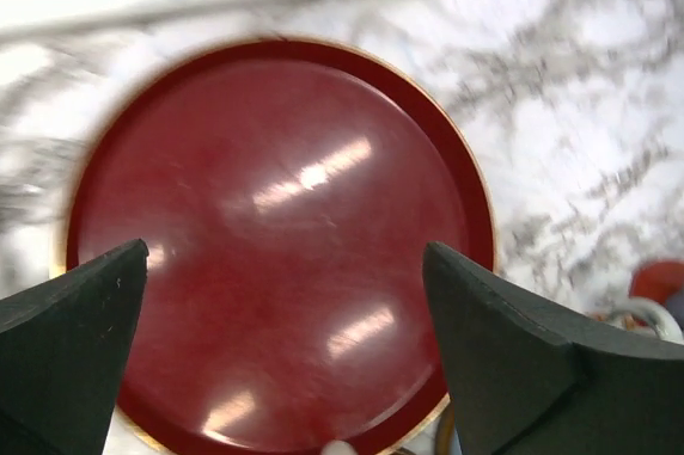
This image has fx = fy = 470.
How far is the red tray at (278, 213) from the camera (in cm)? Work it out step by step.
Physical size ~ 29.8 cm
Edge pixels: (210, 50), (357, 451)
Size in the image = sqrt((357 - 210)**2 + (451 - 50)**2) = 427 px
Depth = focal length * physical size / size in the image = 470 * 29.8 / 427 = 32.8 cm
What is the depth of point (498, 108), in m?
0.394
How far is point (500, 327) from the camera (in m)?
0.091
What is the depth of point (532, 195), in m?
0.389
